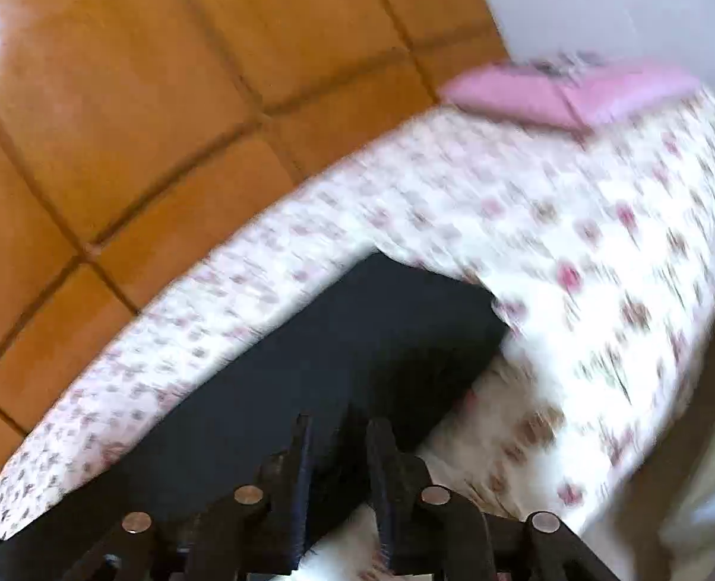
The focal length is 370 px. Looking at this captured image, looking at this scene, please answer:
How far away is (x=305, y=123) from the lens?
0.638 metres

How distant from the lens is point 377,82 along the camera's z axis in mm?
684

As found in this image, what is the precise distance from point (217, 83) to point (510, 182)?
0.504 m

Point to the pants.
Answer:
(339,354)

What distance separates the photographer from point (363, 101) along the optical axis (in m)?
0.683

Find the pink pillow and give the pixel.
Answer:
(570, 89)

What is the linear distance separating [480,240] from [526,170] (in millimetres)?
138

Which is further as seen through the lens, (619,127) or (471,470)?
(619,127)

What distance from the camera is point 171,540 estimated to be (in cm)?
5.7

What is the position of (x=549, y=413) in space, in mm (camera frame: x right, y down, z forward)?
(96, 58, 155)

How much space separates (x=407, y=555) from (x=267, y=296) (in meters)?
0.322

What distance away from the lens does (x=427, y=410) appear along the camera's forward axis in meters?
0.182

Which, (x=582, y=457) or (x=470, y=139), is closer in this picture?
(x=582, y=457)

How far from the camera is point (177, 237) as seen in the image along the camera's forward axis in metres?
0.579

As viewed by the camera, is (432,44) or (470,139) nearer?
(470,139)

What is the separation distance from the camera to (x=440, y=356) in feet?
0.666

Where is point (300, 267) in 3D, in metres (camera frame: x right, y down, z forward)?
(-0.059, -0.025, 0.378)

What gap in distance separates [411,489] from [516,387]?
0.120m

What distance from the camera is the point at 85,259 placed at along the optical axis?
19.52 inches
